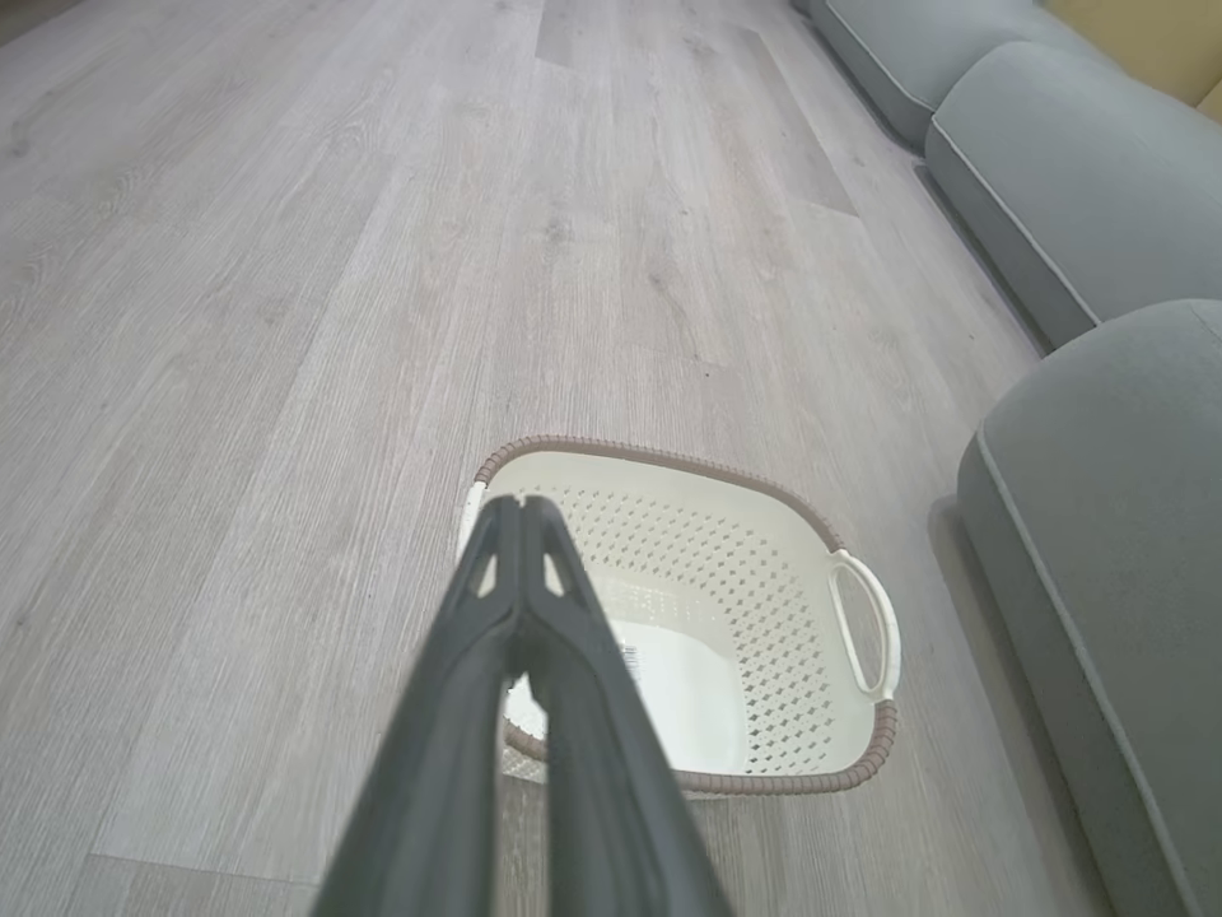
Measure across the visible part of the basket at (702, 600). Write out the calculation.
True span ≈ 30.2 cm
Opposite edges: (553, 437), (866, 779)
Span in pixels = sqrt((866 - 553)^2 + (779 - 437)^2) = 464 px
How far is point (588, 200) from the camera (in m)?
1.068
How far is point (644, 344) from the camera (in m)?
0.853
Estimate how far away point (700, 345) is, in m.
0.882
